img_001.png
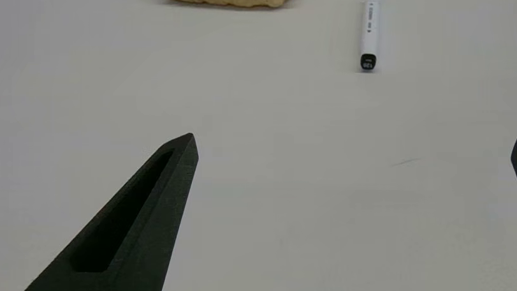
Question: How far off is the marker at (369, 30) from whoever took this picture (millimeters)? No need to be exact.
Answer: 397

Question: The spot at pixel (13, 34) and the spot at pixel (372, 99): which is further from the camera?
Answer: spot at pixel (13, 34)

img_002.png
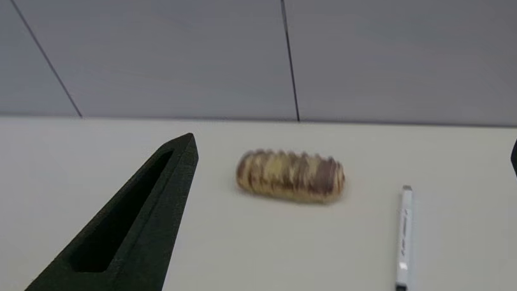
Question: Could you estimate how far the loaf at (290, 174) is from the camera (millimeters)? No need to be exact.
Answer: 560

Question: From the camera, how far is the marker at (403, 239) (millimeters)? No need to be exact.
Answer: 496

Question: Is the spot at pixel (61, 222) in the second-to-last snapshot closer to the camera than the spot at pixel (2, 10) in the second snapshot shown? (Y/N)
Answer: Y.

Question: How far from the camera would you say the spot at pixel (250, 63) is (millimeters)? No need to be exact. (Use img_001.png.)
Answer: 393

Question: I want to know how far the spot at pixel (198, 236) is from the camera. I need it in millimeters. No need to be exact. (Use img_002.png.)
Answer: 570

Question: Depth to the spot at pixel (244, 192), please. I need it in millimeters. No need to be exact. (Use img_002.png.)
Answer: 616

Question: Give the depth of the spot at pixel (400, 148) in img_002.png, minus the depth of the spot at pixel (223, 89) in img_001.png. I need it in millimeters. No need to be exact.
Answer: 264

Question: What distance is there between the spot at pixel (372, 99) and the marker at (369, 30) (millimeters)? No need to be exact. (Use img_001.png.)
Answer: 101

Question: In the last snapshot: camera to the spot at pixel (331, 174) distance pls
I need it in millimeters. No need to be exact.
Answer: 544

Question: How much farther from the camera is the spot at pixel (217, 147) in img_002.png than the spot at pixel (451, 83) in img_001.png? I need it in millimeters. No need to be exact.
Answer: 368

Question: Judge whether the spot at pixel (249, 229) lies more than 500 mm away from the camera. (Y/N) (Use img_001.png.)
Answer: N.

